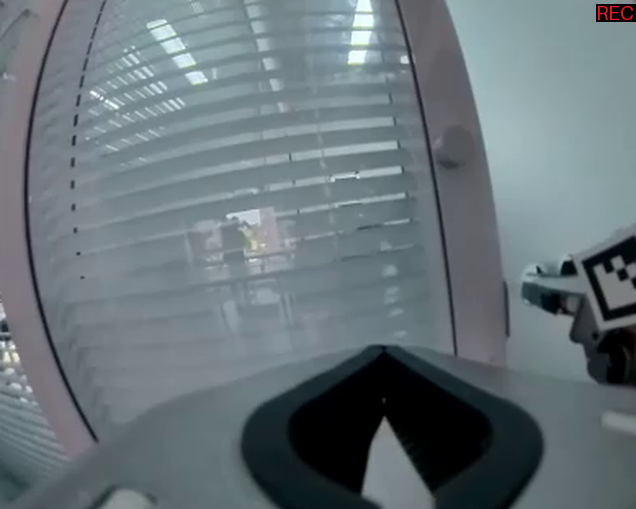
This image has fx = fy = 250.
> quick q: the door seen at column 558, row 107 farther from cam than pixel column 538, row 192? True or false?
false
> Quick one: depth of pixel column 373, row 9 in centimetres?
16.0 centimeters
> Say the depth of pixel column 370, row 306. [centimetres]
19.6 centimeters
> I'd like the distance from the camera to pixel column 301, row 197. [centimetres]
18.6 centimeters
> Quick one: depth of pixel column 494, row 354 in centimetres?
19.3 centimeters
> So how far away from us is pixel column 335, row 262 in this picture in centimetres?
19.1 centimeters
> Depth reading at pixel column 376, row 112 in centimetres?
17.5 centimeters
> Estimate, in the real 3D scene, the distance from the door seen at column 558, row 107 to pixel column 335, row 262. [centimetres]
33.7 centimeters
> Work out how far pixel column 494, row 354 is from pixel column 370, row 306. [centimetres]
13.7 centimeters
